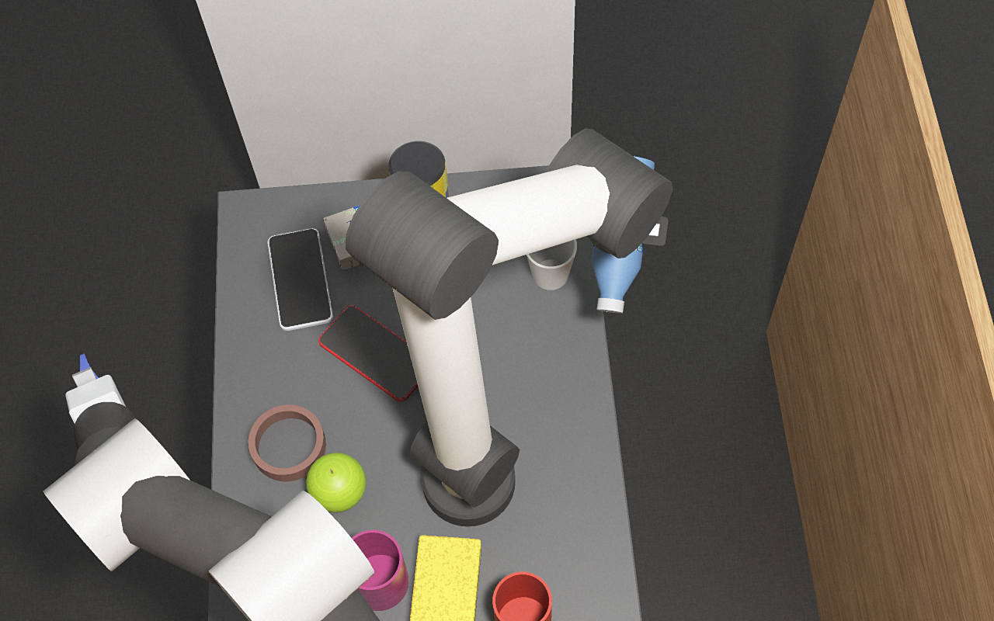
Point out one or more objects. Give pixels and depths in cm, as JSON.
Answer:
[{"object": "phone", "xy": [371, 352], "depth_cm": 174.2}]

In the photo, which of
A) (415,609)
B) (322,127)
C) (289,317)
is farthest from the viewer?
(322,127)

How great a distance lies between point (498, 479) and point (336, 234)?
16.93 inches

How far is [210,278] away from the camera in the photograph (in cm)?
250.6

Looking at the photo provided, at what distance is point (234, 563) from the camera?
46.76 inches

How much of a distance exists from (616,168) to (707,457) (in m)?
1.163

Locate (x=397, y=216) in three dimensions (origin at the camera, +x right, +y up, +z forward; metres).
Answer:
(-0.079, 0.075, 1.090)

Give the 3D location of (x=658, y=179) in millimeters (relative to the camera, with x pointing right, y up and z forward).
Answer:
(148, 120, 1246)

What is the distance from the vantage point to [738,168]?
2.583 m

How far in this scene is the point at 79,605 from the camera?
2.229 meters

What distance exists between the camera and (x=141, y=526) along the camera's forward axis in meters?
1.259

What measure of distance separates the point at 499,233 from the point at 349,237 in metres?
0.127

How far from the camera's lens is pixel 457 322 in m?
1.202

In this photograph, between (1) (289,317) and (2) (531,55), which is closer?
(1) (289,317)

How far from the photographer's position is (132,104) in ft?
8.838

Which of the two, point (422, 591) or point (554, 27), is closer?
point (422, 591)

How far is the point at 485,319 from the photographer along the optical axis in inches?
69.60

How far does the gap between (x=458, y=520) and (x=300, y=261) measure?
426 millimetres
